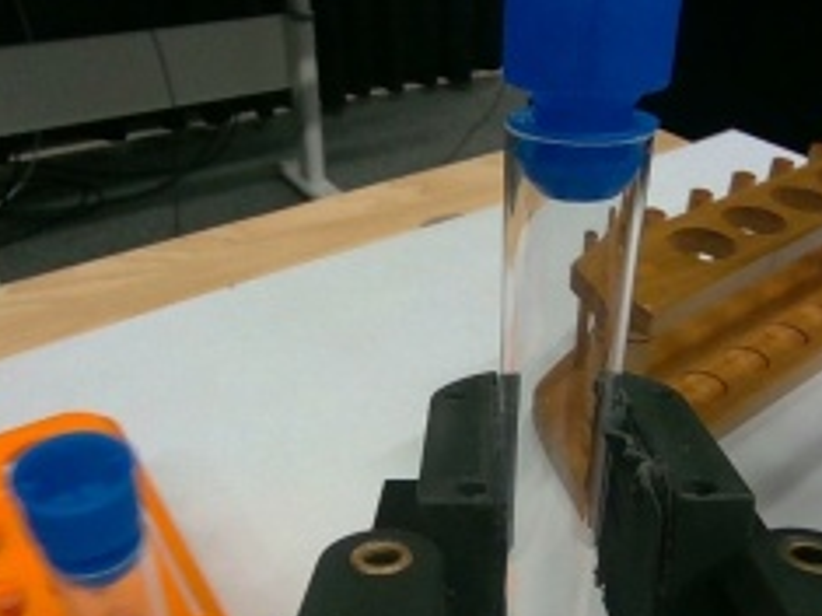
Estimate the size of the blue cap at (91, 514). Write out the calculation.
True size ~ 2.2 cm
Opposite edges: (58, 439), (119, 577)
Apparent size = sqrt((119 - 58)**2 + (577 - 439)**2) = 151 px
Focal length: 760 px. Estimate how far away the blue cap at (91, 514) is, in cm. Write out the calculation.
Distance from the camera = focal length * true size / apparent size = 760 * 2.2 / 151 = 11.1 cm
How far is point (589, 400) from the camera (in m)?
0.076
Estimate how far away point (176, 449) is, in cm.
27.9
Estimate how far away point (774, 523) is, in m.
0.268
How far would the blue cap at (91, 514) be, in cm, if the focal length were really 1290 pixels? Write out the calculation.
Distance from the camera = focal length * true size / apparent size = 1290 * 2.2 / 151 = 18.8 cm
